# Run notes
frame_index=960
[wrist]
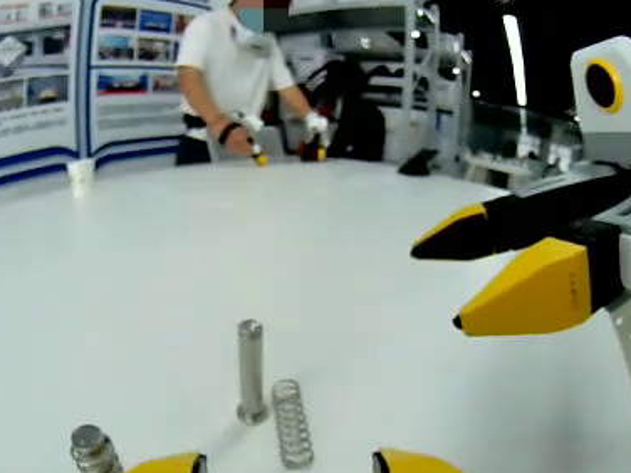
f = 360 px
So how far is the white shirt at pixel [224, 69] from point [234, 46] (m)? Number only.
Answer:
0.11
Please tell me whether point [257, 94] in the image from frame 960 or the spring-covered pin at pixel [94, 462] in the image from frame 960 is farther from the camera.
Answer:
point [257, 94] in the image from frame 960
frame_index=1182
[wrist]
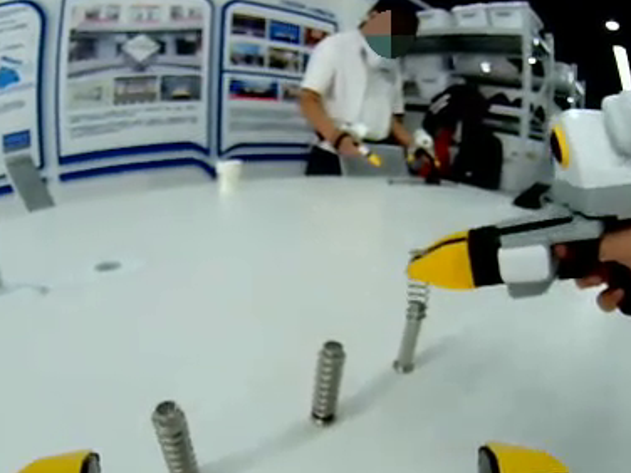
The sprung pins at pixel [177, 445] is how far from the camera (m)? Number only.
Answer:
0.13
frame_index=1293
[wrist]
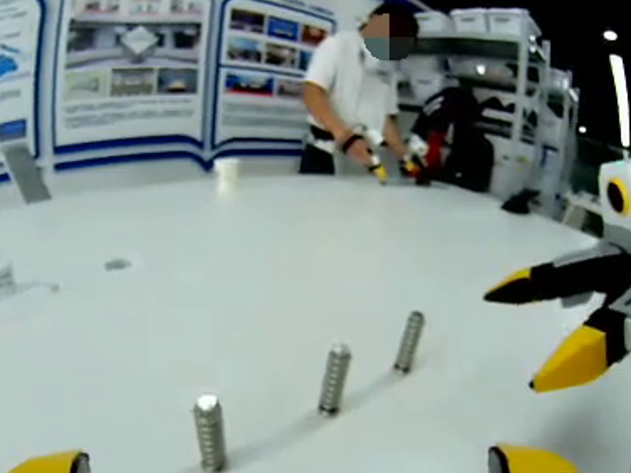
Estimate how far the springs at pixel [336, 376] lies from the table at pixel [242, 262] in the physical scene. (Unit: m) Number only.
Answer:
0.30
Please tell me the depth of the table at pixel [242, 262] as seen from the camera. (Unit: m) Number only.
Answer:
0.49
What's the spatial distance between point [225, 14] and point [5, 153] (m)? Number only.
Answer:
1.71
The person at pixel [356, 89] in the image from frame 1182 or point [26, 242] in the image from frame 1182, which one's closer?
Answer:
point [26, 242] in the image from frame 1182
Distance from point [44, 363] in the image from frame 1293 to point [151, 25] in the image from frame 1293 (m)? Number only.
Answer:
2.16
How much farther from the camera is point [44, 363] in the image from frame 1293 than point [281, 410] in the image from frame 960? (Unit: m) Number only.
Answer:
0.06
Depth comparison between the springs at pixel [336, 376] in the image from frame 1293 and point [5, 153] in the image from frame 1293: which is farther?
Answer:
point [5, 153] in the image from frame 1293
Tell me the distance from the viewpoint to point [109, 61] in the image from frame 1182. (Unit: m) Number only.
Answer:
1.63
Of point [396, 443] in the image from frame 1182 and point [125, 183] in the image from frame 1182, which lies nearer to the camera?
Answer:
point [396, 443] in the image from frame 1182
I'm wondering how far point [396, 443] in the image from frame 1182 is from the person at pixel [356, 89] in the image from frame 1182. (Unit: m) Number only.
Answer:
1.52
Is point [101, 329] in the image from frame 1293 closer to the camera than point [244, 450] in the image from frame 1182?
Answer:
No.
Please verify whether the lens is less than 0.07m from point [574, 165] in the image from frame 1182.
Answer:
No.
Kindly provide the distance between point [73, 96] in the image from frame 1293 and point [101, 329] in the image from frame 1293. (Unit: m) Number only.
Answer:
1.93
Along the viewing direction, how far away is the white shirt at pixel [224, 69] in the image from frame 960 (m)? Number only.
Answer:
1.30
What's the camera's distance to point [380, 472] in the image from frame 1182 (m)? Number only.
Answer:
0.17
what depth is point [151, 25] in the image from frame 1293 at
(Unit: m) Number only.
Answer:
1.71
